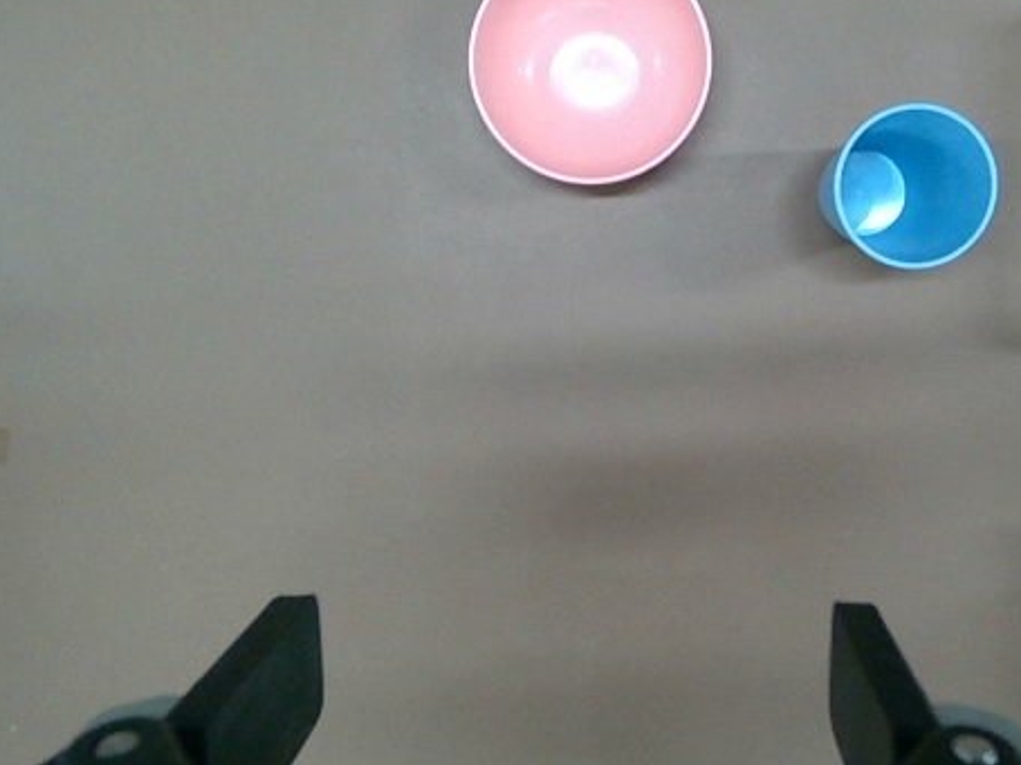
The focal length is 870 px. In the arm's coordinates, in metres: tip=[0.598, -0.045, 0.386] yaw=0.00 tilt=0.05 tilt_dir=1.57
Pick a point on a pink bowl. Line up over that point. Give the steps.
Pink bowl: at (586, 37)
Where the gripper would land: (618, 360)
Error right in the image ≈ -0.016 m
Error up in the image ≈ 0.197 m
Image right, in the arm's axes = (cos(yaw), sin(yaw)) = (cos(0.00), sin(0.00)) = (1.000, 0.000)
Image up, in the arm's axes = (-sin(yaw), cos(yaw)) = (0.000, 1.000)
Move = error right × image right + error up × image up = -0.016 × (1.000, 0.000) + 0.197 × (0.000, 1.000) = (-0.016, 0.197) m
New position = tip + move = (0.598, -0.045) + (-0.016, 0.197) = (0.582, 0.152) m
Distance to move = √((-0.016)² + 0.197²) = 0.198 m
Lined up before moving (within 0.02 m)? 0.198 ≥ 0.02, so no
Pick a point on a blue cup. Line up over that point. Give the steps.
Blue cup: at (912, 182)
Where the gripper would land: (618, 360)
Error right in the image ≈ 0.180 m
Error up in the image ≈ 0.109 m
Image right, in the arm's axes = (cos(yaw), sin(yaw)) = (cos(0.00), sin(0.00)) = (1.000, 0.000)
Image up, in the arm's axes = (-sin(yaw), cos(yaw)) = (0.000, 1.000)
Move = error right × image right + error up × image up = 0.180 × (1.000, 0.000) + 0.109 × (0.000, 1.000) = (0.180, 0.109) m
New position = tip + move = (0.598, -0.045) + (0.180, 0.109) = (0.778, 0.064) m
Distance to move = √(0.180² + 0.109²) = 0.210 m
Lined up before moving (within 0.02 m)? 0.210 ≥ 0.02, so no
